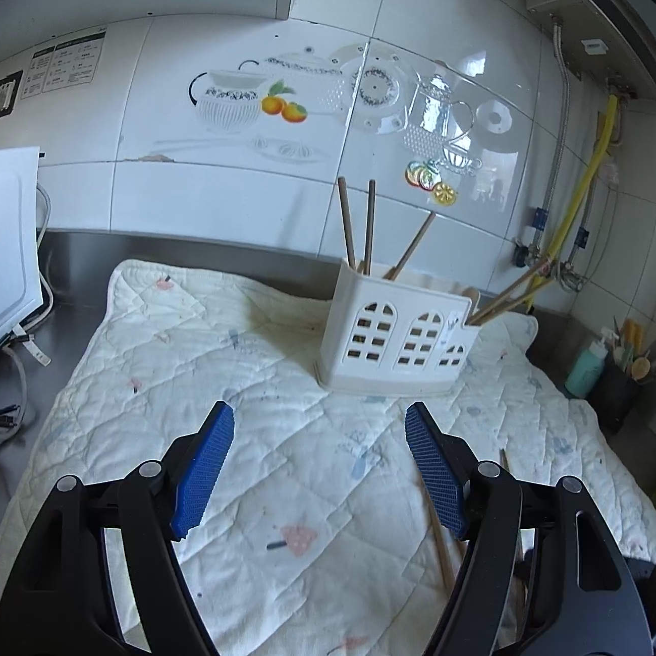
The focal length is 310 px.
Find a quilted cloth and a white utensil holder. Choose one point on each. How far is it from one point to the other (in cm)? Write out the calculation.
Quilted cloth: at (312, 552), depth ≈ 17.9 cm
White utensil holder: at (398, 338), depth ≈ 33.6 cm
Offset in the image plane ≈ 17.5 cm
Depth offset = 33.6 − 17.9 = 15.7 cm
Straight-line distance = √(offset in the image plane² + depth offset²) = √(17.5² + 15.7²) = 23.5 cm
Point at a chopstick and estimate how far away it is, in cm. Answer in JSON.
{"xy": [398, 267], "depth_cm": 35.6}
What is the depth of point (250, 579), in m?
0.150
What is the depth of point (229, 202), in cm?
40.0
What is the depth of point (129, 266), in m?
0.377
